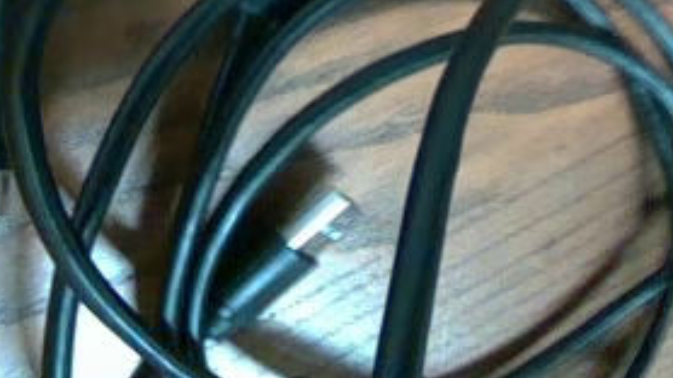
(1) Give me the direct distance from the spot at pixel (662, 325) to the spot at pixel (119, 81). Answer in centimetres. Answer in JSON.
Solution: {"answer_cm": 14.0}
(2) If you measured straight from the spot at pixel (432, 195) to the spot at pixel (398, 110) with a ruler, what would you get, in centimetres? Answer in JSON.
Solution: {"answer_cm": 7.5}
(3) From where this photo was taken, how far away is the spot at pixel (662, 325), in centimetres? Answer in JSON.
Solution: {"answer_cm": 19.2}
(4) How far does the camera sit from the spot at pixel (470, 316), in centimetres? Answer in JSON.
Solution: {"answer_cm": 17.4}
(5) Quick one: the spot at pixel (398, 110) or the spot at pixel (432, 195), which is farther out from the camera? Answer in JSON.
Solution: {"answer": "spot at pixel (398, 110)"}
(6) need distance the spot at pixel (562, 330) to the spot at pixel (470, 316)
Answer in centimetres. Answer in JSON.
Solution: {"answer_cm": 2.7}
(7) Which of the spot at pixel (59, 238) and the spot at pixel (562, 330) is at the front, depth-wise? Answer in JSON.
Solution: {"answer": "spot at pixel (59, 238)"}
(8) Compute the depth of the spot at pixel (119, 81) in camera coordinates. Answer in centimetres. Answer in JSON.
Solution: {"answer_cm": 13.3}
